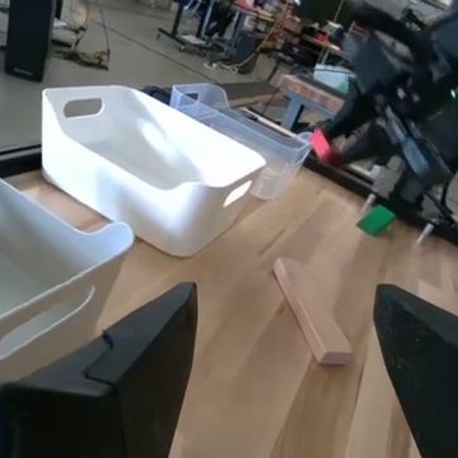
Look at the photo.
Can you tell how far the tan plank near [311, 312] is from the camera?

35.8 cm

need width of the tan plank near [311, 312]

3.0 cm

